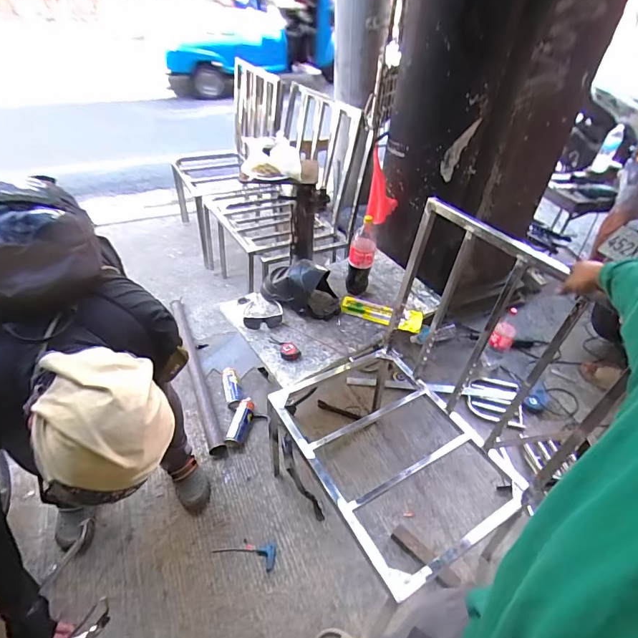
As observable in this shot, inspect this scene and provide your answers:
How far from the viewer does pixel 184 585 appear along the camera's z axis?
4.190 feet

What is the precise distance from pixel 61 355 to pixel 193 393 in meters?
1.29

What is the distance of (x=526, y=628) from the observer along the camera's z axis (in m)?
0.29

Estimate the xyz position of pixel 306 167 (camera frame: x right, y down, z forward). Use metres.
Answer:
(-0.049, -0.611, 1.606)

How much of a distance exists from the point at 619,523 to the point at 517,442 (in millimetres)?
1198

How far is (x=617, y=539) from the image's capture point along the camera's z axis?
0.23 m

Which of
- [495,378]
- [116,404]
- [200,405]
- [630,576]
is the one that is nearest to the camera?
[630,576]

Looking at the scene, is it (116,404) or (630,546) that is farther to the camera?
(116,404)

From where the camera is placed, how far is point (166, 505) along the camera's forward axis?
1449 mm

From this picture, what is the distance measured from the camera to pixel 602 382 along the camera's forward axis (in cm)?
204.3

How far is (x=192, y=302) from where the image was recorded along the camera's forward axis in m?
2.37

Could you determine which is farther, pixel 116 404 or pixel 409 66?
pixel 409 66

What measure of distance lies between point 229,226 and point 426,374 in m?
1.30

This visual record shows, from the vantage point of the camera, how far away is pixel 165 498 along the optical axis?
4.848 ft

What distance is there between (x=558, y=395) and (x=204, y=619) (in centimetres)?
181.8

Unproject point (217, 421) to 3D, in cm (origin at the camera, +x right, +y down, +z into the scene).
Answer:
(-43.5, 43.8, 170.9)

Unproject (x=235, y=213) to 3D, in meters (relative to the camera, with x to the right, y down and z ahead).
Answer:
(-0.469, -0.600, 2.262)

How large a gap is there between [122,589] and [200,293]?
161.6 centimetres

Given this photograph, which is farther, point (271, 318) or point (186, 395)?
point (186, 395)

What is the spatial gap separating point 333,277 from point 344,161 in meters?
0.89

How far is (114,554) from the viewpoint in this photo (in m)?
1.33

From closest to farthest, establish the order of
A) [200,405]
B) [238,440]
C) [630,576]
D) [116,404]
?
1. [630,576]
2. [116,404]
3. [238,440]
4. [200,405]

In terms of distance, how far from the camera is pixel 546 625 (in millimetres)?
267
